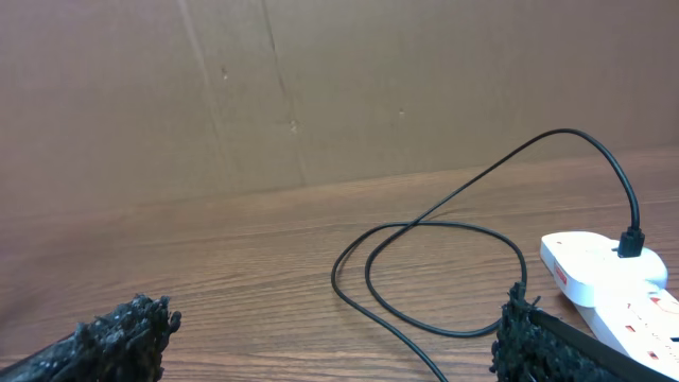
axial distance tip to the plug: 15.5 centimetres.
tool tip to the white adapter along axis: 13.9 centimetres.
